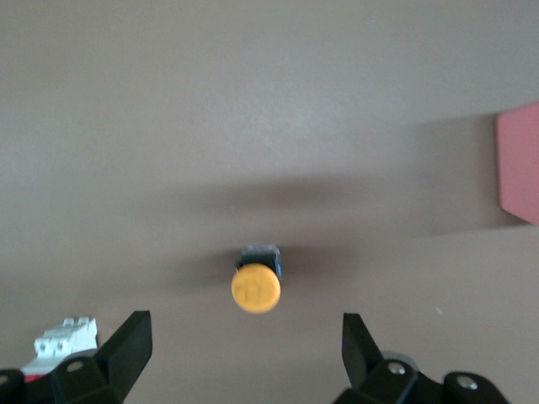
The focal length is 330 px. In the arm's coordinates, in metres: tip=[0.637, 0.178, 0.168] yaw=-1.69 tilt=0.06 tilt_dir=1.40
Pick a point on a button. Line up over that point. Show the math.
Button: at (255, 288)
Going straight down, the gripper lands at: (269, 242)
Gap right in the picture ~ -0.007 m
Gap up in the picture ~ -0.019 m
Picture right, in the arm's axes = (cos(yaw), sin(yaw)) = (cos(-1.69), sin(-1.69)) = (-0.119, -0.993)
Picture up, in the arm's axes = (-sin(yaw), cos(yaw)) = (0.993, -0.119)
Move = gap right * picture right + gap up * picture up = -0.007 * (-0.119, -0.993) + (-0.019) * (0.993, -0.119) = (-0.018, 0.009) m
Goal = tip + move = (0.637, 0.178) + (-0.018, 0.009) = (0.619, 0.187) m
Distance to move = sqrt((-0.018)**2 + 0.009**2) = 0.02012 m
Lined up to begin with (within 0.02 m)? 0.02012 >= 0.02, so no
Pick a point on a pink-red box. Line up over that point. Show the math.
Pink-red box: at (518, 164)
Going straight down, the gripper lands at: (269, 242)
Gap right in the picture ~ 0.221 m
Gap up in the picture ~ 0.077 m
Picture right, in the arm's axes = (cos(yaw), sin(yaw)) = (cos(-1.69), sin(-1.69)) = (-0.119, -0.993)
Picture up, in the arm's axes = (-sin(yaw), cos(yaw)) = (0.993, -0.119)
Move = gap right * picture right + gap up * picture up = 0.221 * (-0.119, -0.993) + 0.077 * (0.993, -0.119) = (0.050, -0.229) m
Goal = tip + move = (0.637, 0.178) + (0.050, -0.229) = (0.687, -0.051) m
Distance to move = sqrt(0.050**2 + (-0.229)**2) = 0.234 m
Lined up to begin with (within 0.02 m)? 0.234 >= 0.02, so no
